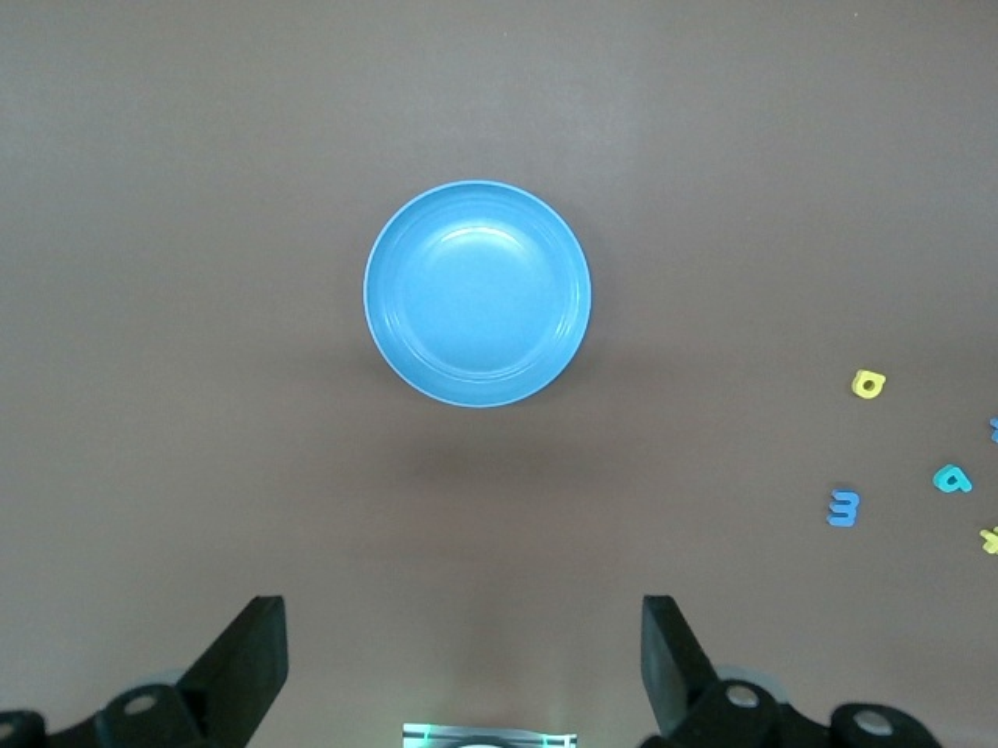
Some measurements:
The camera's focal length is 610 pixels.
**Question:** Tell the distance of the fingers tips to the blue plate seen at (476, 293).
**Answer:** 40.5 cm.

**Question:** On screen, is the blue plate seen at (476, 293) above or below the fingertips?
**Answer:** Above.

